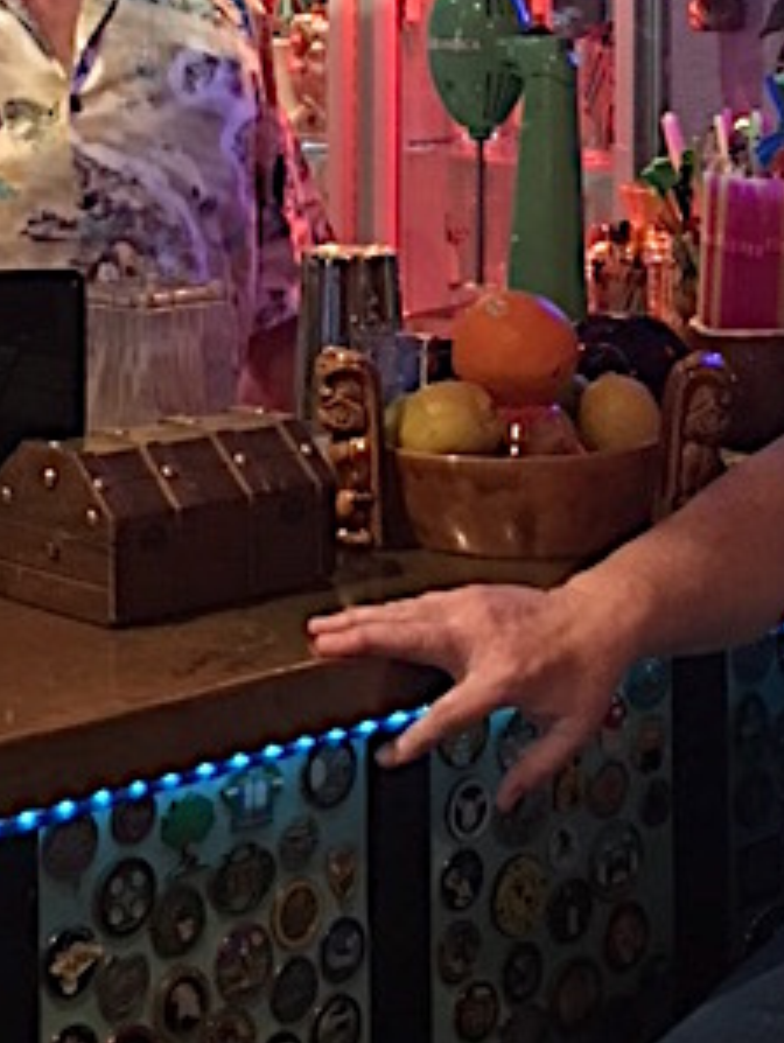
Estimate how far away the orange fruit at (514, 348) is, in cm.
265.0
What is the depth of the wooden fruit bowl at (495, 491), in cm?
259.8
